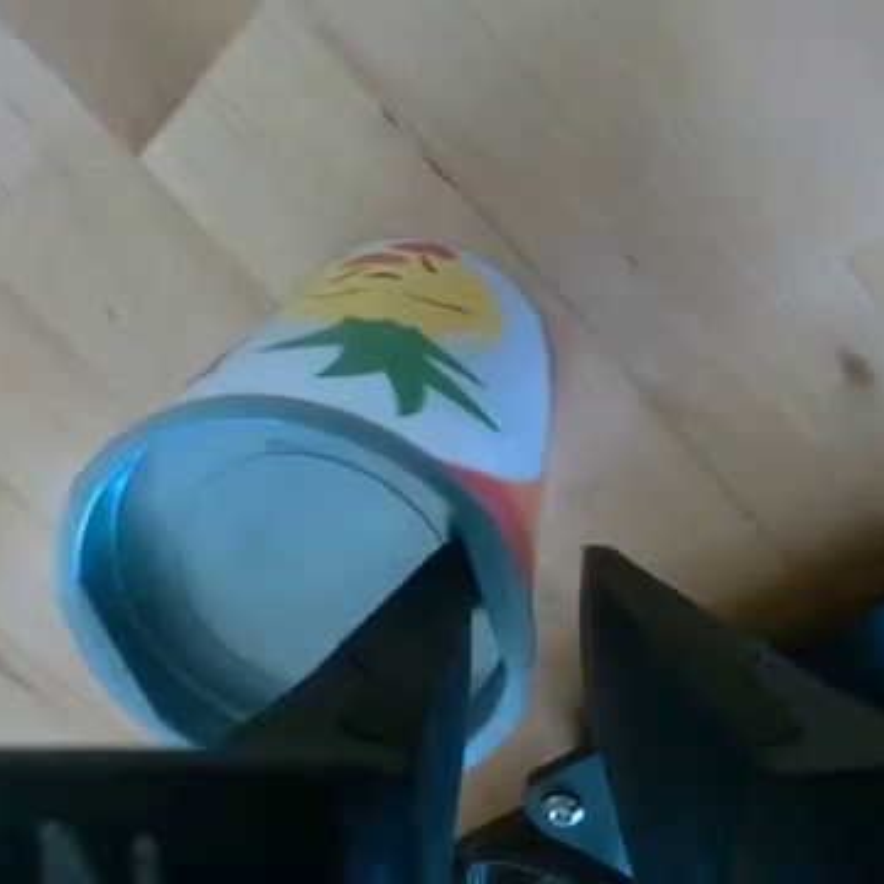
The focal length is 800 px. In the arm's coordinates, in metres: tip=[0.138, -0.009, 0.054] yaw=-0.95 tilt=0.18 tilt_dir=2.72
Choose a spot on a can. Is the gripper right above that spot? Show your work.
Can: at (349, 445)
Where the gripper would land: (538, 576)
Gap right in the image ≈ -0.023 m
Gap up in the image ≈ 0.023 m
Image right, in the arm's axes = (cos(yaw), sin(yaw)) = (cos(-0.95), sin(-0.95)) = (0.582, -0.813)
Image up, in the arm's axes = (-sin(yaw), cos(yaw)) = (0.813, 0.582)
Move = gap right · image right + gap up · image up = -0.023 · (0.582, -0.813) + 0.023 · (0.813, 0.582) = (0.005, 0.032) m
New position = tip + move = (0.138, -0.009) + (0.005, 0.032) = (0.143, 0.023) m
Distance to move = √(0.005² + 0.032²) = 0.032 m
Lined up (within 0.02 m)? 0.032 ≥ 0.02, so no
